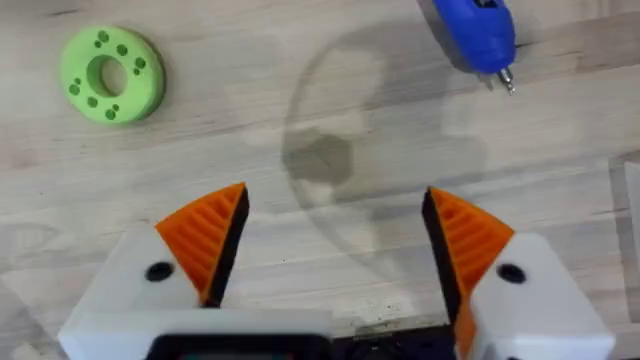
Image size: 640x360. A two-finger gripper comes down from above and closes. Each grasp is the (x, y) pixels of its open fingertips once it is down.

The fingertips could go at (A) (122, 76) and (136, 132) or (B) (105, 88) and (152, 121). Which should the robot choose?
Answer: A

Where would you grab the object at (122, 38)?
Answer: [[113, 15], [117, 75]]

